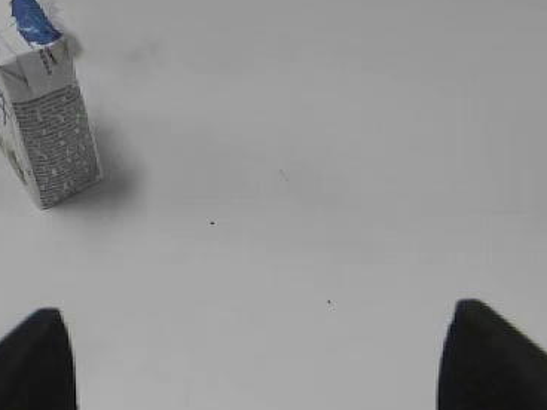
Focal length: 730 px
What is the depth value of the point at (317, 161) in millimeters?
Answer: 429 millimetres
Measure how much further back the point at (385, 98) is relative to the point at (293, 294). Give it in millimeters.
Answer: 92 millimetres
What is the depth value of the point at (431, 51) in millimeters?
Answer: 493 millimetres
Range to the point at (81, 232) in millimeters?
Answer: 393 millimetres
